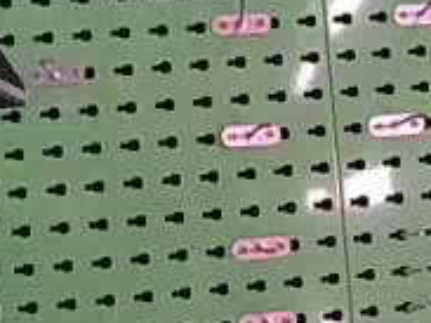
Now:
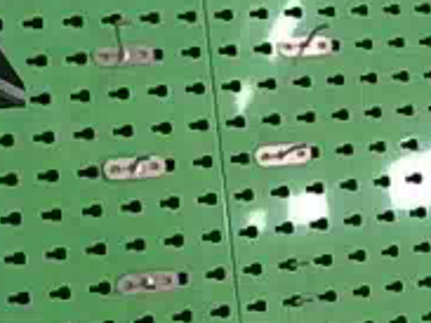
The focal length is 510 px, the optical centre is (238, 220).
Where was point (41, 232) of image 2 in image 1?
[161, 196]
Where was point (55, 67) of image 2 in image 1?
[175, 36]
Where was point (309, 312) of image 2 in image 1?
[418, 282]
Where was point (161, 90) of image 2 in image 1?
[277, 59]
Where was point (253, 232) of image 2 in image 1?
[364, 201]
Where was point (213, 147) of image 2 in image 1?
[326, 116]
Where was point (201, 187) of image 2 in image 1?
[314, 156]
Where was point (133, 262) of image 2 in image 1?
[246, 228]
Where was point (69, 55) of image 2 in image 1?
[189, 24]
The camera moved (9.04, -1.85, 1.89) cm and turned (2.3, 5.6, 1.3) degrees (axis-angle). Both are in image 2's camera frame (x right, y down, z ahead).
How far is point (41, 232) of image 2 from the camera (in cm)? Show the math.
In image 1: (161, 196)
Lens distortion: small
Corrected for the turn = (161, 196) rotated by (-2.3, -5.6, -1.3) degrees = (109, 219)
Shift in x = 109 − 41 = 68 px
Pixels from centre = 109 − 238 = -129 px
Depth = (focal length × move right − pixels from centre × move ahead) / shift = (510 × 9.04 − (-129) × 1.89) / 68 = (4610.4 − (-243.81)) / 68 = 4854.21 / 68 = 71.4 cm
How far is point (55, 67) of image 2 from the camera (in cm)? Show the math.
In image 1: (175, 36)
Lens distortion: small
Corrected for the turn = (175, 36) rotated by (-2.3, -5.6, -1.3) degrees = (121, 58)
Shift in x = 121 − 55 = 66 px
Pixels from centre = 121 − 238 = -117 px
Depth = (focal length × move right − pixels from centre × move ahead) / shift = (510 × 9.04 − (-117) × 1.89) / 66 = (4610.4 − (-221.13)) / 66 = 4831.53 / 66 = 73.2 cm
